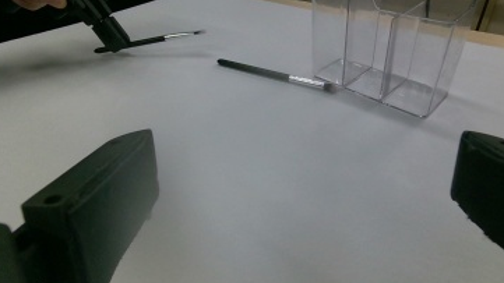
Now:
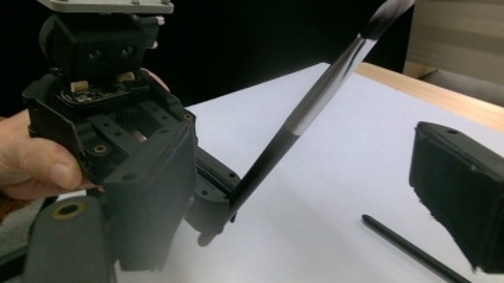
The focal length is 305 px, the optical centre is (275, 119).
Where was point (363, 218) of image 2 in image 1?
[219, 62]
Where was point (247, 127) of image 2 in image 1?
hidden
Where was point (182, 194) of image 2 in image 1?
on the gripper
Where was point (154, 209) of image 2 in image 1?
on the gripper
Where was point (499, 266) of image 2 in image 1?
on the gripper
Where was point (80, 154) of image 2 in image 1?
moved
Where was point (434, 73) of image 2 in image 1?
hidden
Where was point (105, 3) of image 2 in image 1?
out of view
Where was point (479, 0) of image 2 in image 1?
out of view
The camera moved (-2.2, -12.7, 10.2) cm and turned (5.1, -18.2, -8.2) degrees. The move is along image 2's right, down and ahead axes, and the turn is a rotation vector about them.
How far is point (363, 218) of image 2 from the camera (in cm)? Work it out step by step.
In image 1: (219, 62)
Lens distortion: small
With the camera's turn undone = (219, 62) rotated by (-5.1, 18.2, 8.2) degrees = (323, 90)
Disparity in y = 90 - 218 = -128 px
Pixels from centre = 90 - 119 = -29 px
Depth = (focal length · move down - pixels from centre · move ahead) / disparity = (305 · (-12.7) - (-29) · 10.2) / (-128) = (-3873.5 - (-295.8)) / (-128) = -3577.7 / (-128) = 28.0 cm
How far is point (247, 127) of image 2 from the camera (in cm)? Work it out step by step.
In image 1: hidden, so can't triangulate
Estimated depth ≈ 44.5 cm
